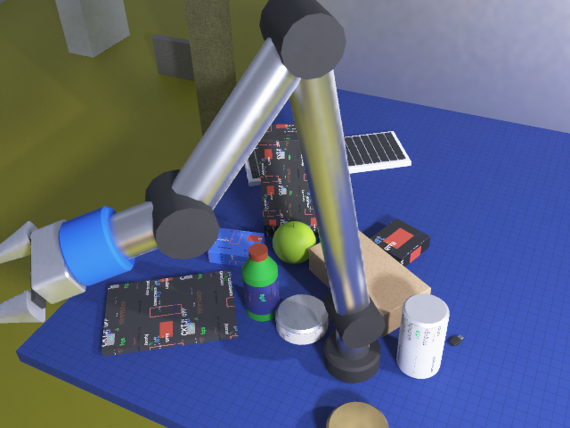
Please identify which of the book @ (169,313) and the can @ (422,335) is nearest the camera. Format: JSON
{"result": "can"}
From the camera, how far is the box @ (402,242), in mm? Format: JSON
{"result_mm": 1151}
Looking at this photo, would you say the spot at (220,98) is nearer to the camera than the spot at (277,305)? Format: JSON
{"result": false}
